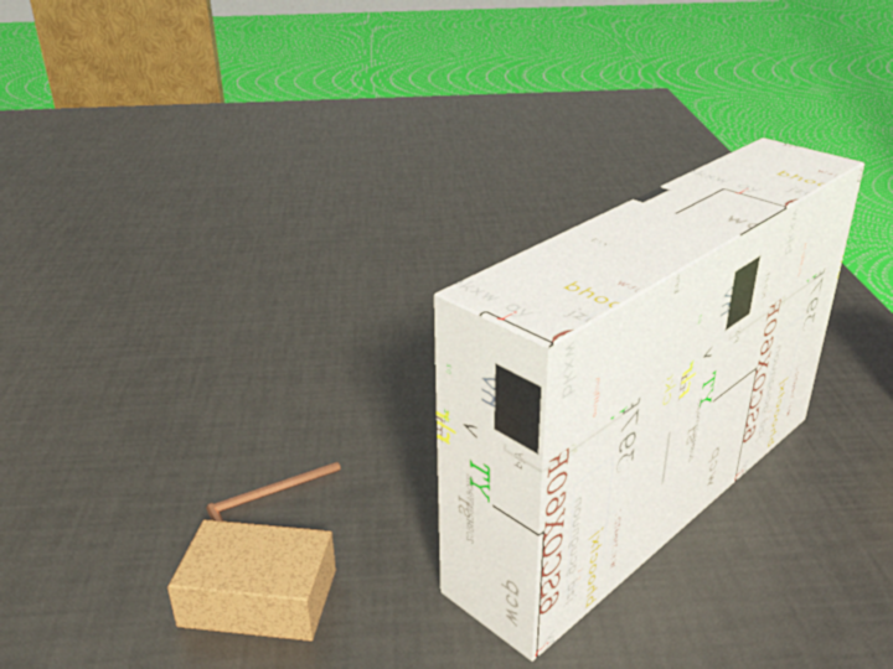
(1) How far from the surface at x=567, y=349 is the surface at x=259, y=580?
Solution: 18.4 centimeters
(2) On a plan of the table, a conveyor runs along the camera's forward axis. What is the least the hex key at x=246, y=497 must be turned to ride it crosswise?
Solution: 29 degrees
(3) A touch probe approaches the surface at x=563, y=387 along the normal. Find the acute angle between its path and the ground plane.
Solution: 0 degrees
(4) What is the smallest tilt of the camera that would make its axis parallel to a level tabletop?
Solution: 31 degrees
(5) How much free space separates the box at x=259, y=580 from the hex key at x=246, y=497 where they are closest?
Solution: 1.1 centimeters
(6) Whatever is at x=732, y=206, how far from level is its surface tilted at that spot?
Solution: 0 degrees
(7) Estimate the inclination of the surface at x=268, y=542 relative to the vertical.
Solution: 90 degrees
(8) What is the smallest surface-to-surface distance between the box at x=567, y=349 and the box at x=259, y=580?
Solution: 5.4 centimeters
